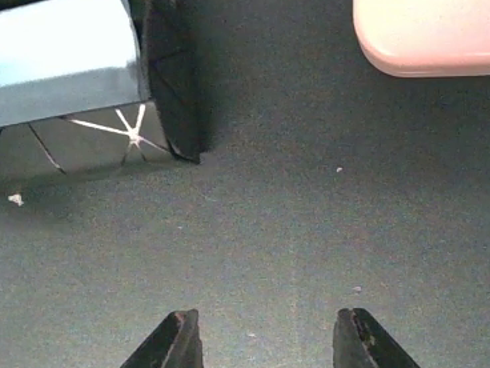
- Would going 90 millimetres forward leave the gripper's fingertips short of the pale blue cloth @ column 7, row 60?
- yep
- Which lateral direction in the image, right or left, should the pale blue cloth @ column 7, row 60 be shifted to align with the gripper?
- right
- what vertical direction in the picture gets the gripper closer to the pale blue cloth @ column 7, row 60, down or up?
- up
